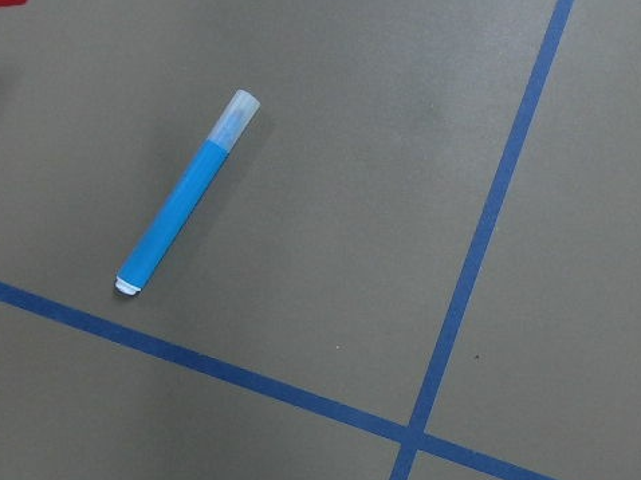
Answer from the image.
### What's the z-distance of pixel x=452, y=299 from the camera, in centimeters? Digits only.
36.7

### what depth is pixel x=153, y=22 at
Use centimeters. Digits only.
37.4

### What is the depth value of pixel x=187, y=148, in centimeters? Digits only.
36.8

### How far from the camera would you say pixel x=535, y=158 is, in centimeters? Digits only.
37.6

